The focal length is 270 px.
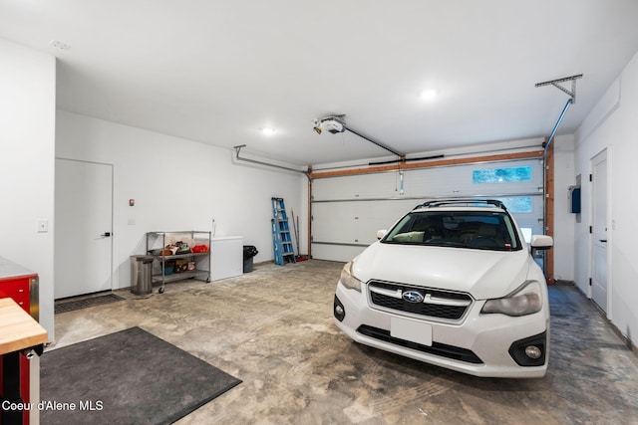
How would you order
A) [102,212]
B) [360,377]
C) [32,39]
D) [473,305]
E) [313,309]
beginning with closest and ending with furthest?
1. [473,305]
2. [360,377]
3. [32,39]
4. [313,309]
5. [102,212]

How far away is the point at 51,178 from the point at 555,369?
5037mm

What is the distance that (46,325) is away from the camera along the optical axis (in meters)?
2.66

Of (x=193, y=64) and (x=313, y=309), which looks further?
(x=313, y=309)

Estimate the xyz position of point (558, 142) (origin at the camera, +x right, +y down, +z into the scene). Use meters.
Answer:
(4.73, -1.38, 5.41)

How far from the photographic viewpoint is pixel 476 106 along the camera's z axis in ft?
13.1

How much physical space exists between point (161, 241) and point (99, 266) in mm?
1013

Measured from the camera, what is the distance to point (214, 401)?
1888 mm

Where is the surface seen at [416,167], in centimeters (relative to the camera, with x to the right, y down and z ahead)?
(243, -112, 688)

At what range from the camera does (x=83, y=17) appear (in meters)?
2.26

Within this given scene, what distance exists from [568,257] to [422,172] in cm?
330

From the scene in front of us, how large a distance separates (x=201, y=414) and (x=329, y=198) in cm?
686

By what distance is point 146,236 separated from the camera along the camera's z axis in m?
5.06

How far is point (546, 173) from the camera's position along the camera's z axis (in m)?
5.49

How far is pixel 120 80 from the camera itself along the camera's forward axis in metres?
3.26

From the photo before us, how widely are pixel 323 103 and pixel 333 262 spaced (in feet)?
16.9

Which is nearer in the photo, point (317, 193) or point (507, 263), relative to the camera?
point (507, 263)

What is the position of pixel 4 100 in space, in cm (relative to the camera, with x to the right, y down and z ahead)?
(-292, -104, 254)

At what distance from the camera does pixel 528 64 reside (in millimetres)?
2857

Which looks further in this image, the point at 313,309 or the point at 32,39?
the point at 313,309

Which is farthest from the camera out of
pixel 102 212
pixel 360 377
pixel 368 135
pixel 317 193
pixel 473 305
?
pixel 317 193

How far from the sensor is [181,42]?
256 cm

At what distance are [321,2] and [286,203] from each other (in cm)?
644
